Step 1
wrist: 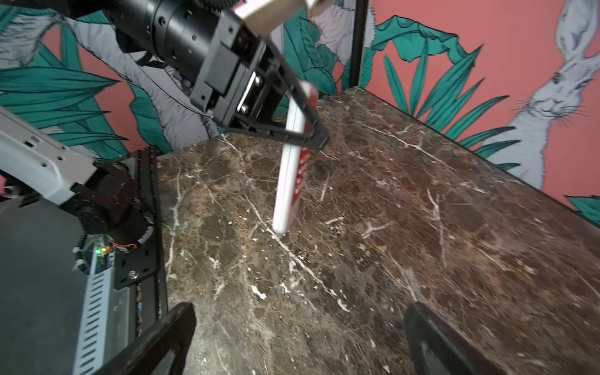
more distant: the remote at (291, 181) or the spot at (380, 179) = the spot at (380, 179)
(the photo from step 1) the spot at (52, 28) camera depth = 423mm
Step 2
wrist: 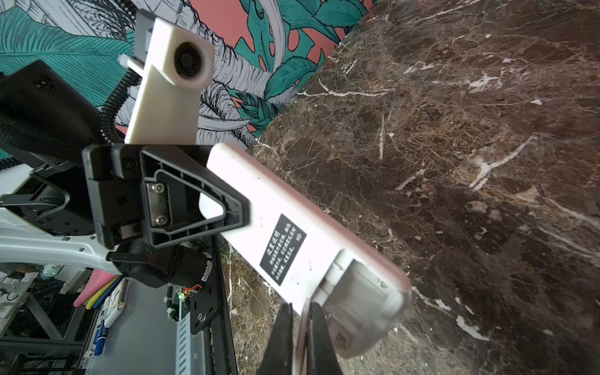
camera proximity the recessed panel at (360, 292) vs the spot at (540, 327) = the recessed panel at (360, 292)
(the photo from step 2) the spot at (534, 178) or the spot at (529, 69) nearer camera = the spot at (534, 178)
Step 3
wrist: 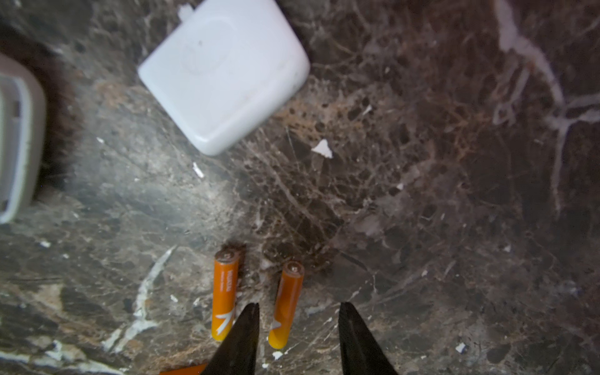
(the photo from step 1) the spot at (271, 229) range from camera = 418mm
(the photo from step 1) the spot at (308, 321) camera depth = 312mm
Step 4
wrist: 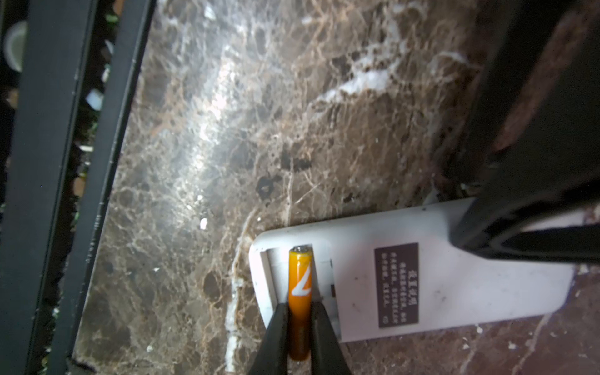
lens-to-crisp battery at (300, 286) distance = 81mm
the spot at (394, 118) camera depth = 89mm
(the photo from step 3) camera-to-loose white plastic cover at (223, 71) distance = 69mm
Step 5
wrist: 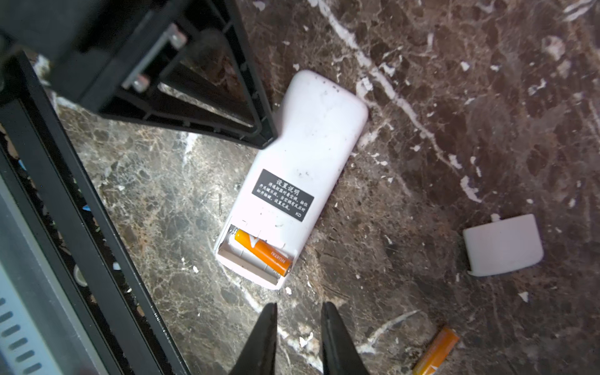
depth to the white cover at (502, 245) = 147mm
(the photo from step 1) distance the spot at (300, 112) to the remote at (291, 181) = 57mm
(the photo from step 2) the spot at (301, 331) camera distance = 75mm
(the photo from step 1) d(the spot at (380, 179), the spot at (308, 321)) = 316mm
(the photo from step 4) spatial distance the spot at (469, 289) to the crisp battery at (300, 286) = 71mm
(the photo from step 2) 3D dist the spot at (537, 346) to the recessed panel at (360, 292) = 155mm
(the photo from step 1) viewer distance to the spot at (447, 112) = 560mm
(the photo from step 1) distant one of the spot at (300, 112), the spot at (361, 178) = the spot at (361, 178)
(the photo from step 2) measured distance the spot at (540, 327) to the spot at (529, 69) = 249mm
